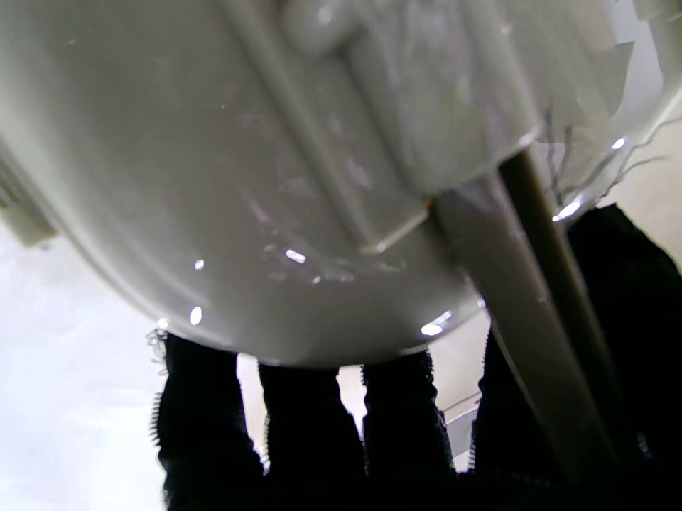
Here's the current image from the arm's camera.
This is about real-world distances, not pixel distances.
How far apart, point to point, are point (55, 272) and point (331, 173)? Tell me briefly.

From point (55, 272) to point (331, 173) it is 0.420 metres.

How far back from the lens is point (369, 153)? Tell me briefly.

Point (369, 153) sits 0.054 metres from the camera.

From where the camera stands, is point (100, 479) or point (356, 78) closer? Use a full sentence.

Between point (100, 479) and point (356, 78), the one more in the foreground is point (356, 78).

